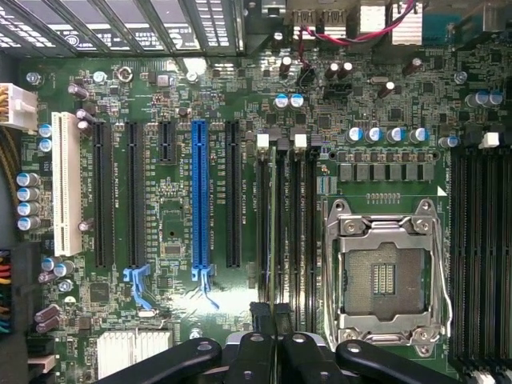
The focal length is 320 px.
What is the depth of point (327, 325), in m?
0.20
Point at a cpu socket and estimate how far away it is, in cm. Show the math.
Location: (383, 276)
Edge pixels: (387, 214), (387, 344)
Size in the image = 344 - 214 = 130 px
True size: about 8.4 cm
Depth = focal length * true size / size in the image = 320 * 8.4 / 130 = 20.7 cm
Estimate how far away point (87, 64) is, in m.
0.20
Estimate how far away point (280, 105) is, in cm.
19.4
